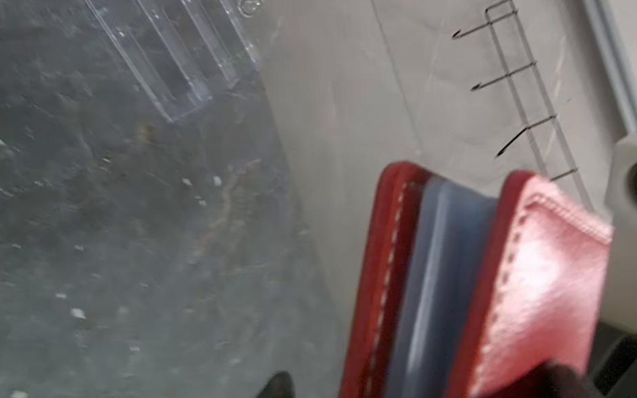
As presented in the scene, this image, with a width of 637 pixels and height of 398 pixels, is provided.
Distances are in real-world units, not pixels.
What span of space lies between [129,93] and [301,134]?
32.5cm

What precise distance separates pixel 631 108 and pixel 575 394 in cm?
60.1

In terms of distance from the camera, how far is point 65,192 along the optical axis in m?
0.336

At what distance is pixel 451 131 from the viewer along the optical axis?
64.5 cm

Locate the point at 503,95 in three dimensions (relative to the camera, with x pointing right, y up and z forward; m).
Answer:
(0.265, 0.139, 0.608)

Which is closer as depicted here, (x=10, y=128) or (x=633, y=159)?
(x=633, y=159)

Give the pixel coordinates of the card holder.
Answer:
(478, 320)

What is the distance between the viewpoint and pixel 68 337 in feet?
1.029

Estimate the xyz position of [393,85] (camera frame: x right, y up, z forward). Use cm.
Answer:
(11.3, 16.0, 66.4)

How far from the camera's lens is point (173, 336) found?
0.386 metres

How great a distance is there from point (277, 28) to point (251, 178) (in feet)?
0.875

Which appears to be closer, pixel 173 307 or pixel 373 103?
pixel 173 307

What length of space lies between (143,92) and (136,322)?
0.599ft

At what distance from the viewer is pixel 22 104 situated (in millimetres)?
325

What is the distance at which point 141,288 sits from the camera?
37.0 cm

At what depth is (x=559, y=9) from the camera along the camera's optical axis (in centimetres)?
56.1

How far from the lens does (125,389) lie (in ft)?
1.105

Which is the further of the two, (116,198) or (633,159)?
(116,198)
